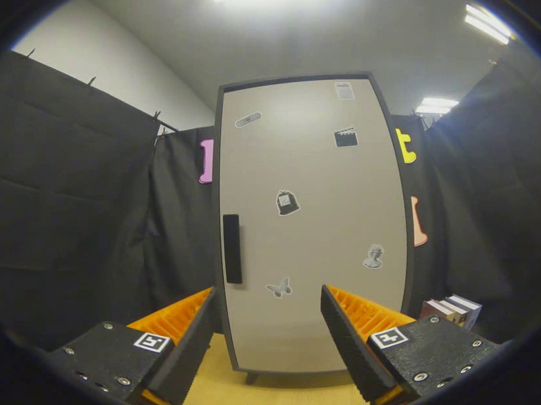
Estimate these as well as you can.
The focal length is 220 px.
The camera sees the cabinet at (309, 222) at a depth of 367 mm.
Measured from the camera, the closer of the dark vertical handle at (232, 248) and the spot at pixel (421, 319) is the spot at pixel (421, 319).
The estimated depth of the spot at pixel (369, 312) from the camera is 101 mm.
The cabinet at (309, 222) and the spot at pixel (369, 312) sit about 269 mm from each other.
